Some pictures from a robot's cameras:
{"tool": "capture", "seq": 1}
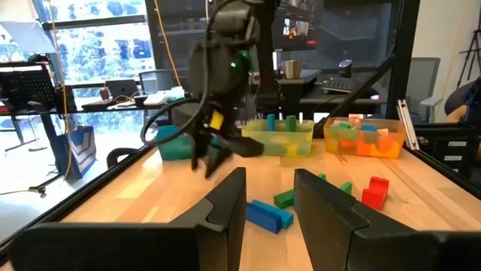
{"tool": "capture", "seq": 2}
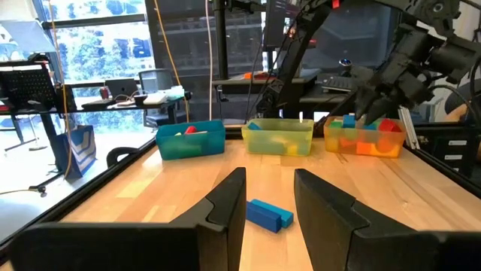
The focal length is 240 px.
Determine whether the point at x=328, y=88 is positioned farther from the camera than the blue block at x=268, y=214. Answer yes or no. yes
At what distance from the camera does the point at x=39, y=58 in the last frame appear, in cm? roughly 197.9 cm
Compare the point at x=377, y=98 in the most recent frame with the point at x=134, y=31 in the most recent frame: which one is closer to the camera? the point at x=377, y=98 in the most recent frame
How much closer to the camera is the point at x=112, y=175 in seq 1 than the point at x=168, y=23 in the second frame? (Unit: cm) 251.5 cm
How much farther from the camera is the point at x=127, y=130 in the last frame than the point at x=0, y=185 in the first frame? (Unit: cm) 79.0 cm
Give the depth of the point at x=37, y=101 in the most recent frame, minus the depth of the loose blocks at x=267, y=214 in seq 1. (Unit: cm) 166.7 cm
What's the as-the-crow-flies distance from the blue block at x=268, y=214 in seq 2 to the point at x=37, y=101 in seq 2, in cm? roughly 246.8 cm
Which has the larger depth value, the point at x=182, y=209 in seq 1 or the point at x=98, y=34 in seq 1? the point at x=98, y=34 in seq 1
